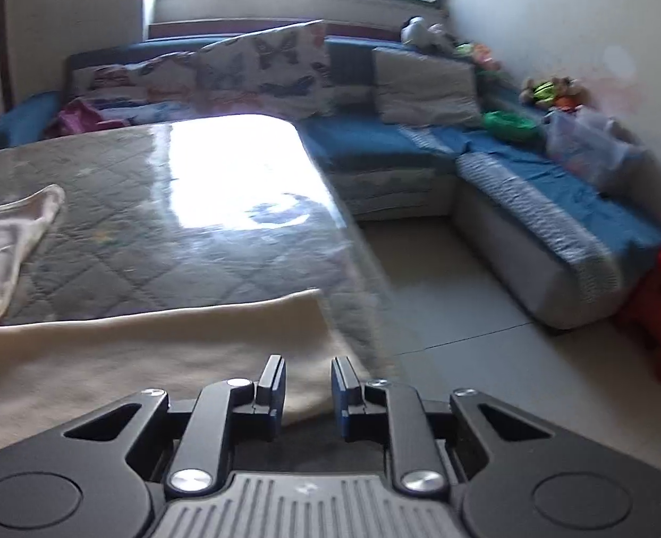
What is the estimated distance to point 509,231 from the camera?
1.299m

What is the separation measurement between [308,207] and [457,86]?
1939mm

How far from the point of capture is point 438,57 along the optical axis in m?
1.908

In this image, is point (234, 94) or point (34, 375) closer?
point (34, 375)

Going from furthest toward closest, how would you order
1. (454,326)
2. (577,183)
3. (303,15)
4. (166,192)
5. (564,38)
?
(303,15) → (564,38) → (577,183) → (454,326) → (166,192)

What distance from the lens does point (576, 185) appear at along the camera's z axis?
1348mm

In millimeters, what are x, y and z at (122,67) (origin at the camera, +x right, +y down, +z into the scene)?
(-924, -914, 1423)

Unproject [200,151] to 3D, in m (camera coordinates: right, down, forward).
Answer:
(-0.154, -0.140, 0.438)

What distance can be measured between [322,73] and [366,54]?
0.979 ft

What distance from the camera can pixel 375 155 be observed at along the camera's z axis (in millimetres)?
1419

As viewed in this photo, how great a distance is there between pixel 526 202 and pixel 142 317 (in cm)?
131.5

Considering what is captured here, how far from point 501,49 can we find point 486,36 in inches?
7.55

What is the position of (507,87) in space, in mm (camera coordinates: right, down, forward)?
(1039, -1046, 1942)

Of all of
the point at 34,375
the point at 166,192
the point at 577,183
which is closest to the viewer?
the point at 34,375

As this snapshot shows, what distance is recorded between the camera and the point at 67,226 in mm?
291

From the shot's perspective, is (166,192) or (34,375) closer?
(34,375)

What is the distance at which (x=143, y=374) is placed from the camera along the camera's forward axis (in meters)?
0.163

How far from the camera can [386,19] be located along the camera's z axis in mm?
2368

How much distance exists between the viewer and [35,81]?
1421 mm

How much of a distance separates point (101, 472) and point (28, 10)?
228.8 cm

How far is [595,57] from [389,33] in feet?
4.014

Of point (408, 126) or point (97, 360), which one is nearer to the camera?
point (97, 360)

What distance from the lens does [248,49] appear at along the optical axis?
5.149 ft
